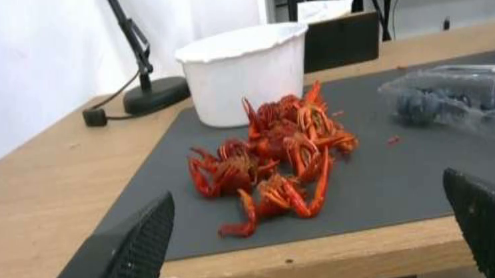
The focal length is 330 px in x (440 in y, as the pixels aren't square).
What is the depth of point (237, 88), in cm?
48.4
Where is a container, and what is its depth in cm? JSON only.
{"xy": [254, 64], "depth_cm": 47.0}
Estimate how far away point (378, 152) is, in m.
0.374
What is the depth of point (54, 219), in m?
0.386
